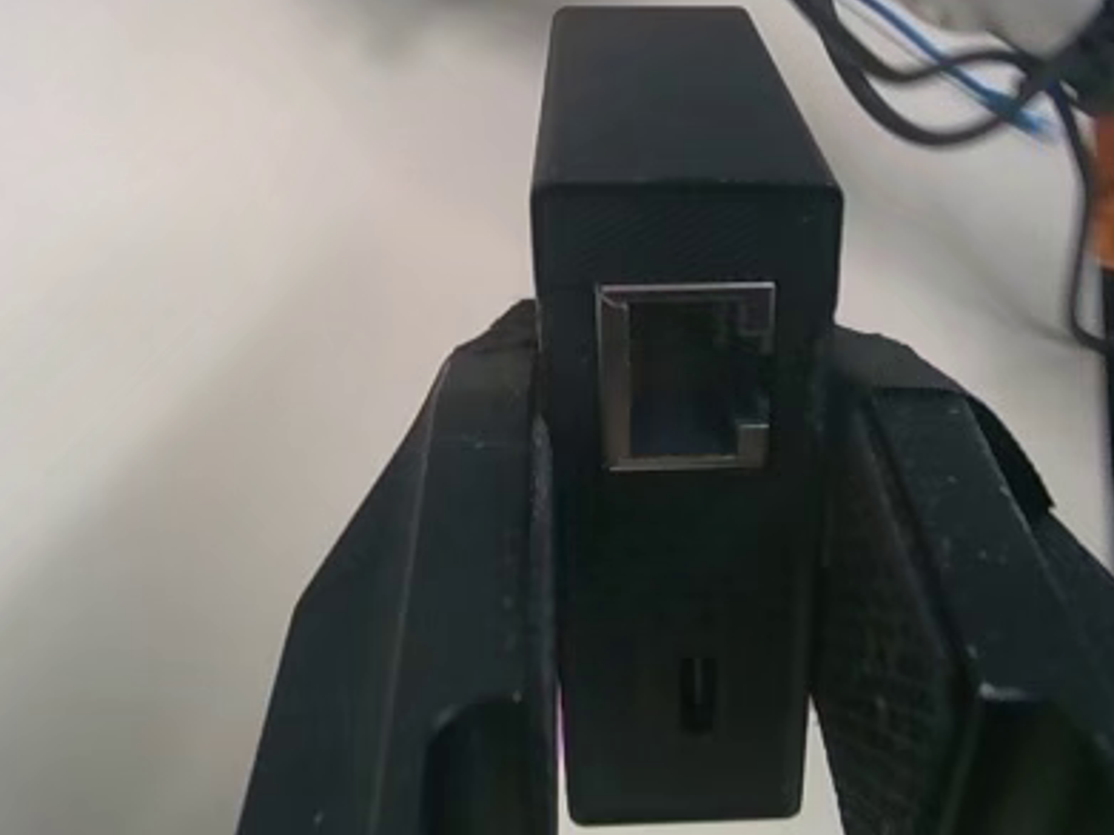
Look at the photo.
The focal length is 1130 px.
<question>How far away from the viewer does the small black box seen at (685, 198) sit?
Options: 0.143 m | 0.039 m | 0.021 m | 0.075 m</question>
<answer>0.075 m</answer>
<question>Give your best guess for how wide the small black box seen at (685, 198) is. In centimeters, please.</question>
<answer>1.9 cm</answer>
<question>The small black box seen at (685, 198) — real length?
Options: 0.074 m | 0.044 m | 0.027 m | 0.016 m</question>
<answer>0.074 m</answer>
